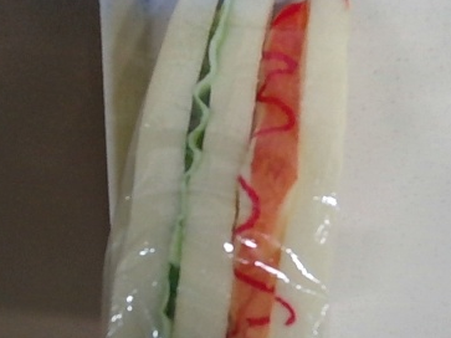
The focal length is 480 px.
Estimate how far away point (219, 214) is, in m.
0.12
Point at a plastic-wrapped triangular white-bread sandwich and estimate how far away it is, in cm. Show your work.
Location: (218, 259)
Edge pixels: (113, 225), (329, 247)
Size in the image = √((329 − 113)² + (247 − 225)²) = 217 px
Physical size ≈ 5.3 cm
Distance = focal length × physical size / size in the image = 480 × 5.3 / 217 = 11.7 cm
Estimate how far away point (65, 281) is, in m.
0.20
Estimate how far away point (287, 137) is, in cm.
12.3
